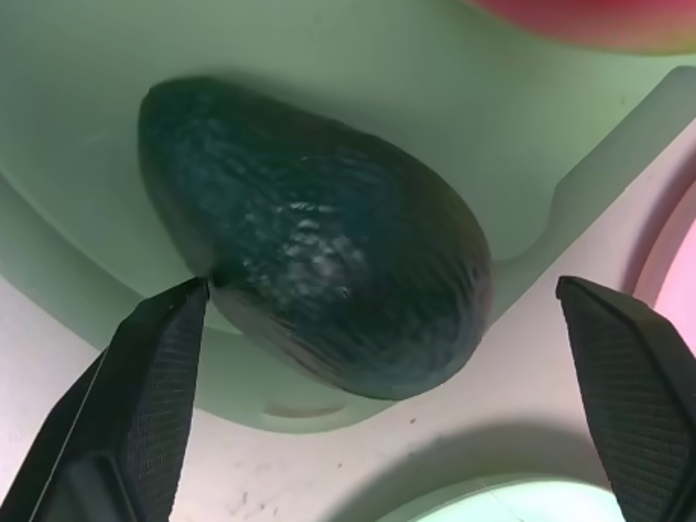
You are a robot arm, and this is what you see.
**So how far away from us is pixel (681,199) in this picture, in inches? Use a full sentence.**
From the lens, pixel (681,199) is about 8.1 inches away.

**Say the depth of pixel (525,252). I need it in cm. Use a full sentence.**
Pixel (525,252) is at a depth of 18.5 centimetres.

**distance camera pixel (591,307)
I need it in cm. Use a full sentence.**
From the viewpoint of this photo, pixel (591,307) is 11.0 centimetres away.

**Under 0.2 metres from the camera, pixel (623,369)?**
yes

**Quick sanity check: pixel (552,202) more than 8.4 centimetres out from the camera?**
yes

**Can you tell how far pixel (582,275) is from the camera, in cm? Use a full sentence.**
The range from the camera to pixel (582,275) is 19.3 centimetres.

